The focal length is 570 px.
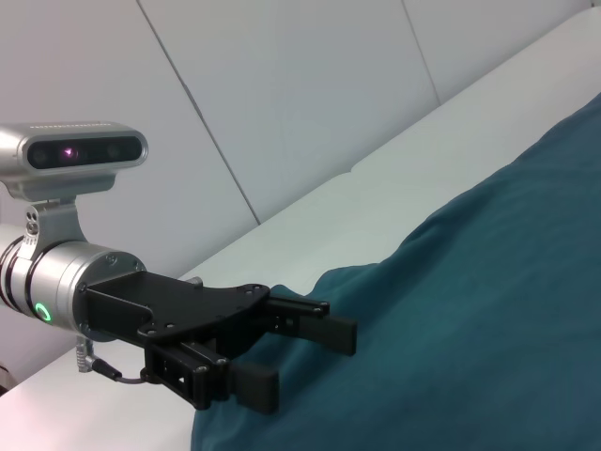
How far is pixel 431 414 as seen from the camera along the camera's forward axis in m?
0.34

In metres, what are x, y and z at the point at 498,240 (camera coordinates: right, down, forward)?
(0.164, 0.010, 0.488)

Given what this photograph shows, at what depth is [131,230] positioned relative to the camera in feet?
2.62

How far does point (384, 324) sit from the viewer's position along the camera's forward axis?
0.44m

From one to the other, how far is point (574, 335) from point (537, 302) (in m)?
0.05

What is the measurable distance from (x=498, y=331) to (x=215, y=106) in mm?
562

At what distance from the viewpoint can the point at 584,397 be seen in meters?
0.31

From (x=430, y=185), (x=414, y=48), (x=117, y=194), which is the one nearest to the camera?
(x=430, y=185)

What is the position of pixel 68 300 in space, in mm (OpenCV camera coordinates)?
(-136, 41, 329)

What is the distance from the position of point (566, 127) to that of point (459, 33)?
0.41m

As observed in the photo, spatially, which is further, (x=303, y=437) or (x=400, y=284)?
(x=400, y=284)

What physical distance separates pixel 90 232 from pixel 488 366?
0.58m

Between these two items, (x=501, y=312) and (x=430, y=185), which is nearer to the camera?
(x=501, y=312)

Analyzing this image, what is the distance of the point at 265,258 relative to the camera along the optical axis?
2.392 feet

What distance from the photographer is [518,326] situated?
37.9cm

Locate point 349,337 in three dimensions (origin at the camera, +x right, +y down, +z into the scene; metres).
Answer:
(0.026, 0.064, 0.330)

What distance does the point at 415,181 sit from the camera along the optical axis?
71.6 centimetres

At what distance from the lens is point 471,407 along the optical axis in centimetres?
33.6

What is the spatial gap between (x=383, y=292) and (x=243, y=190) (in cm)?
43.6

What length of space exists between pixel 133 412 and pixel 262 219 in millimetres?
408

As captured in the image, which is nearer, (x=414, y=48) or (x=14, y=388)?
(x=14, y=388)

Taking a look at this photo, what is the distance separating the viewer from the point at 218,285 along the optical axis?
0.72m

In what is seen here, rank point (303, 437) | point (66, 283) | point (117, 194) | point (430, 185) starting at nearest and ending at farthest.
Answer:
point (66, 283) → point (303, 437) → point (430, 185) → point (117, 194)
